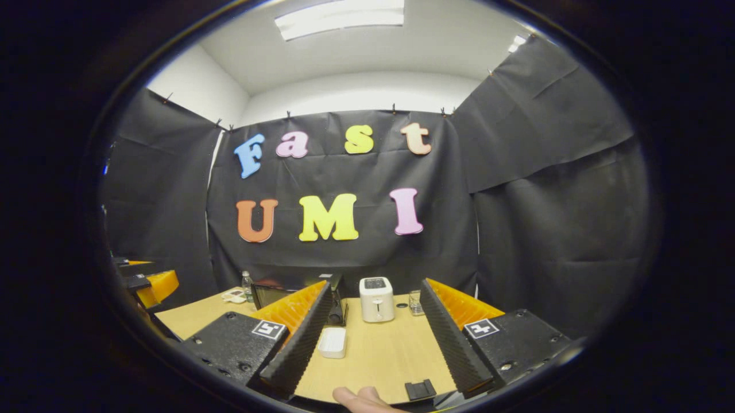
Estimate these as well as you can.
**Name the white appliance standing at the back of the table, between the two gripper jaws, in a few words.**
a white toaster

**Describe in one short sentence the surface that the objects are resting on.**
The objects are resting on a light wooden table.

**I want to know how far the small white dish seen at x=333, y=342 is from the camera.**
~408 mm.

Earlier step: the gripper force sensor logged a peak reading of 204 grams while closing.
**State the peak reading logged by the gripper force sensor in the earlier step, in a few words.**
204 grams

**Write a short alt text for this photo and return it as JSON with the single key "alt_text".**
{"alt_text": "Fisheye view from between two gripper jaws of a wooden table with a white toaster, and colourful letters reading Fast UMI on a black curtain behind"}

